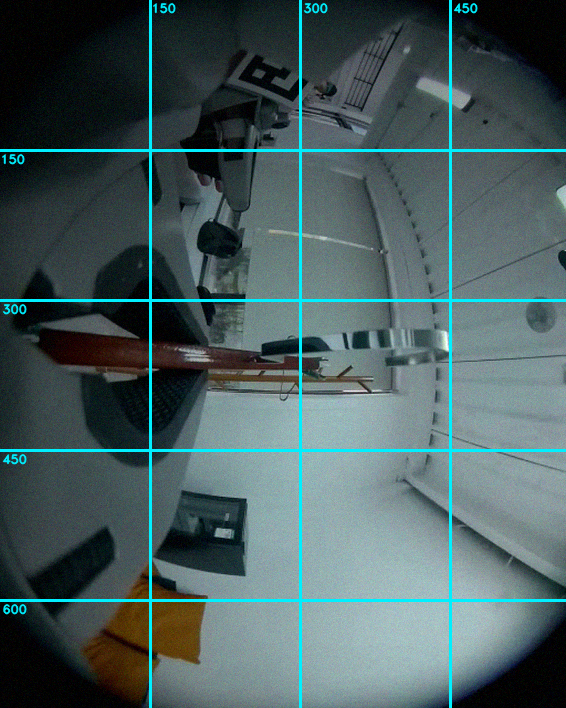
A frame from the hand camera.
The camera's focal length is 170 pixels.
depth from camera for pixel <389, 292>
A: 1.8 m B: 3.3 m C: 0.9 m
A
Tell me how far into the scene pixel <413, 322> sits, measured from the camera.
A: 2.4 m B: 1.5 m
B
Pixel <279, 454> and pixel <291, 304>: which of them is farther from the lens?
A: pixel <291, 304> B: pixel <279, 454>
A
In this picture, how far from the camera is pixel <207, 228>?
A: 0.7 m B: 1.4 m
B
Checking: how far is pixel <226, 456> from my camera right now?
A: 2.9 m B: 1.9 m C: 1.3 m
C
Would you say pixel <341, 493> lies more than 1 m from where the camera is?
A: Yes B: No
A
